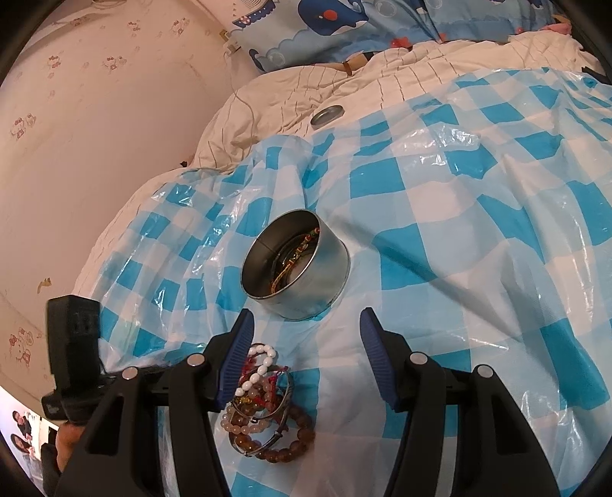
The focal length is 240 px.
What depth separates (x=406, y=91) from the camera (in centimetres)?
42.1

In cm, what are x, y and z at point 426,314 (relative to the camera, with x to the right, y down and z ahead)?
(8.0, 3.9, 14.1)

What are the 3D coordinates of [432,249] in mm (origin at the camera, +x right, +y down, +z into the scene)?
(84, -5, 143)

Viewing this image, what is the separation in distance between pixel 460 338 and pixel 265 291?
18.7cm

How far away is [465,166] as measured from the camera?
0.613ft

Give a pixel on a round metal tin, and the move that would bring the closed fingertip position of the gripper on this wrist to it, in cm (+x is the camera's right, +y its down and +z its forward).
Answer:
(306,294), offset (-0.2, -0.6, 5.9)

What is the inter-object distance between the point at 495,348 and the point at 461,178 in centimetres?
15.3

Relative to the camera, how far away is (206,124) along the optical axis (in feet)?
2.978

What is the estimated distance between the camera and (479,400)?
0.049 m

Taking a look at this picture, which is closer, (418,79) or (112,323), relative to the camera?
(112,323)

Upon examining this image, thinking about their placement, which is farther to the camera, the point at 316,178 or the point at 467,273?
the point at 316,178

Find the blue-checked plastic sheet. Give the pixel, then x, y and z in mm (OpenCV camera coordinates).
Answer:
[459, 229], at (106, -19, 139)

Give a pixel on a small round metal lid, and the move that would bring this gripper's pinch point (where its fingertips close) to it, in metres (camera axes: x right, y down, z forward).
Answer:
[327, 114], offset (0.054, -0.421, 0.426)

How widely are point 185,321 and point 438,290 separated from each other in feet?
1.095

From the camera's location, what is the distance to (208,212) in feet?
1.597

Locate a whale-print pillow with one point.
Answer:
(344,30)

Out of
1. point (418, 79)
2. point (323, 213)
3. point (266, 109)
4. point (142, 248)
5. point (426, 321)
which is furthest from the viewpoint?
point (266, 109)

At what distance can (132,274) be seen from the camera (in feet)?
1.160

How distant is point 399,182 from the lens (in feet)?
0.710

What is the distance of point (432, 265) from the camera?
13.8 cm

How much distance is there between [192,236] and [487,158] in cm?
50.4
